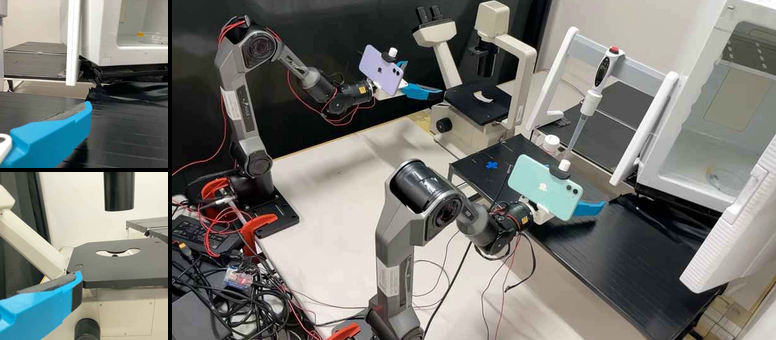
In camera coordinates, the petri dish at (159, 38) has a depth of 369 mm.
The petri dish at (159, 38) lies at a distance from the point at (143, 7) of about 185 mm.
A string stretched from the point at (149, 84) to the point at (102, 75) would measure 113 mm.
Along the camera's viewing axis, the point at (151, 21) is 477 mm out.
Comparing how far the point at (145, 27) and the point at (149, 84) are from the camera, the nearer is the point at (149, 84).
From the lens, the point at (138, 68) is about 334 mm away.
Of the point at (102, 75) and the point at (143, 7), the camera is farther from the point at (143, 7).
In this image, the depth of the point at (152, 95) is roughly 308 mm.
